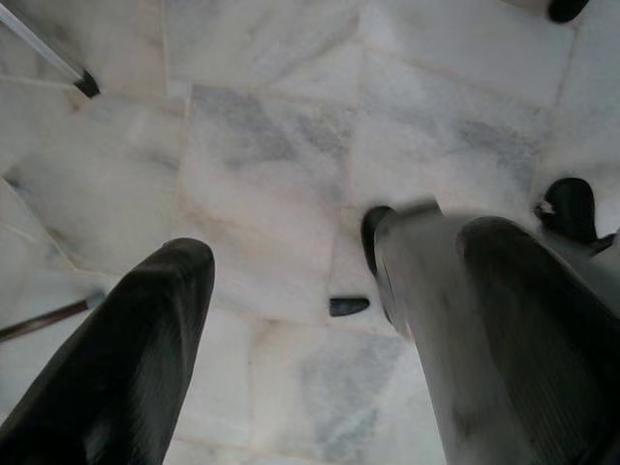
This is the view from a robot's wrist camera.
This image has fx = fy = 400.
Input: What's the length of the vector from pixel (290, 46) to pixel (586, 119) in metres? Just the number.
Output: 0.451
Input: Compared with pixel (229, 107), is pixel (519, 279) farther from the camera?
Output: No
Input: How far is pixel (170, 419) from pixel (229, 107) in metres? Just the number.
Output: 0.590
